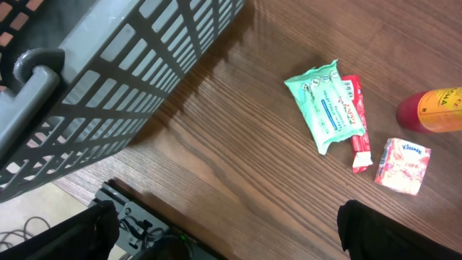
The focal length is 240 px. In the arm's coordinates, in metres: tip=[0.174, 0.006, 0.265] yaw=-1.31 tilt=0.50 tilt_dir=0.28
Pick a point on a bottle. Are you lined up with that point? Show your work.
Bottle: at (429, 112)
Spot straight below the gripper: (233, 158)
Offset right in the picture: about 0.259 m
Offset up in the picture: about 0.067 m
Picture right, in the arm's axes = (cos(yaw), sin(yaw)) = (cos(-1.31), sin(-1.31)) = (0.258, -0.966)
Picture up, in the arm's axes = (-sin(yaw), cos(yaw)) = (0.966, 0.258)
Move = offset right * picture right + offset up * picture up = 0.259 * (0.258, -0.966) + 0.067 * (0.966, 0.258) = (0.132, -0.233) m
Target = tip + move = (0.174, 0.006) + (0.132, -0.233) = (0.306, -0.227) m
Distance to move = sqrt(0.132^2 + (-0.233)^2) = 0.268 m
Lined up (within 0.02 m)? 0.268 >= 0.02, so no
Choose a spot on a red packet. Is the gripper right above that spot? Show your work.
Red packet: at (351, 81)
Spot straight below the gripper: (233, 158)
Offset right in the picture: about 0.186 m
Offset up in the picture: about 0.122 m
Picture right, in the arm's axes = (cos(yaw), sin(yaw)) = (cos(-1.31), sin(-1.31)) = (0.258, -0.966)
Picture up, in the arm's axes = (-sin(yaw), cos(yaw)) = (0.966, 0.258)
Move = offset right * picture right + offset up * picture up = 0.186 * (0.258, -0.966) + 0.122 * (0.966, 0.258) = (0.166, -0.148) m
Target = tip + move = (0.174, 0.006) + (0.166, -0.148) = (0.340, -0.142) m
Distance to move = sqrt(0.166^2 + (-0.148)^2) = 0.222 m
Lined up (within 0.02 m)? 0.222 >= 0.02, so no
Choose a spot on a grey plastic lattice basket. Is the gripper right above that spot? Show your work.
Grey plastic lattice basket: at (137, 42)
Spot straight below the gripper: (233, 158)
Offset right in the picture: about -0.064 m
Offset up in the picture: about 0.096 m
Picture right, in the arm's axes = (cos(yaw), sin(yaw)) = (cos(-1.31), sin(-1.31)) = (0.258, -0.966)
Picture up, in the arm's axes = (-sin(yaw), cos(yaw)) = (0.966, 0.258)
Move = offset right * picture right + offset up * picture up = -0.064 * (0.258, -0.966) + 0.096 * (0.966, 0.258) = (0.076, 0.087) m
Target = tip + move = (0.174, 0.006) + (0.076, 0.087) = (0.250, 0.093) m
Distance to move = sqrt(0.076^2 + 0.087^2) = 0.116 m
Lined up (within 0.02 m)? 0.116 >= 0.02, so no
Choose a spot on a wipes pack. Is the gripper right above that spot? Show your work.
Wipes pack: at (316, 87)
Spot straight below the gripper: (233, 158)
Offset right in the picture: about 0.123 m
Offset up in the picture: about 0.108 m
Picture right, in the arm's axes = (cos(yaw), sin(yaw)) = (cos(-1.31), sin(-1.31)) = (0.258, -0.966)
Picture up, in the arm's axes = (-sin(yaw), cos(yaw)) = (0.966, 0.258)
Move = offset right * picture right + offset up * picture up = 0.123 * (0.258, -0.966) + 0.108 * (0.966, 0.258) = (0.136, -0.091) m
Target = tip + move = (0.174, 0.006) + (0.136, -0.091) = (0.310, -0.085) m
Distance to move = sqrt(0.136^2 + (-0.091)^2) = 0.164 m
Lined up (within 0.02 m)? 0.164 >= 0.02, so no
